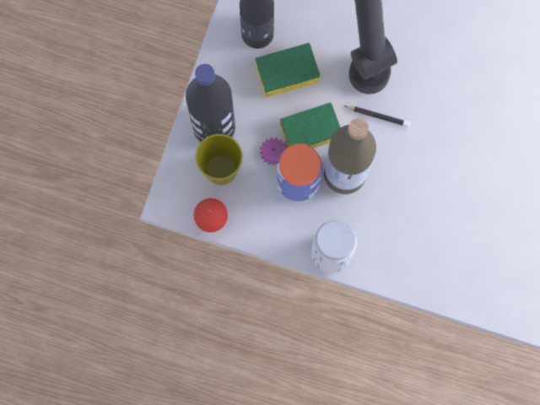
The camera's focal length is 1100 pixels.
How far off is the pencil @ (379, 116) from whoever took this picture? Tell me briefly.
It's roughly 1.96 m from the lens.
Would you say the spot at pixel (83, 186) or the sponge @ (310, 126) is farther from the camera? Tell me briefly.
It's the spot at pixel (83, 186).
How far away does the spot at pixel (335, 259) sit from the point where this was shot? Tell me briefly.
It's about 1.78 m away.
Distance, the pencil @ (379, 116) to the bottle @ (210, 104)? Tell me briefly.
It's about 0.36 m.
